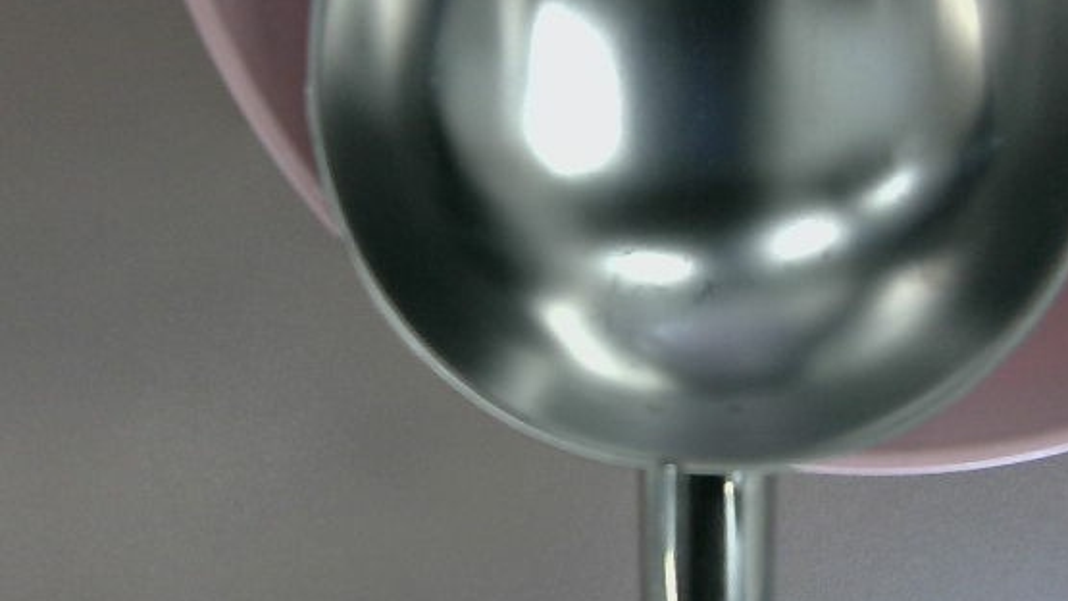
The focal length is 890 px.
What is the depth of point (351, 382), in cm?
23.6
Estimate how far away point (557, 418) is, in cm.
10.2
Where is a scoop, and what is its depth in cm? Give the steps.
Location: (716, 114)
Opposite edges: (362, 269), (1067, 269)
Size in pixels = 1067 - 362 = 705 px
Physical size ≈ 8.1 cm
Depth = focal length · physical size / size in pixels = 890 · 8.1 / 705 = 10.2 cm
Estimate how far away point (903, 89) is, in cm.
10.5
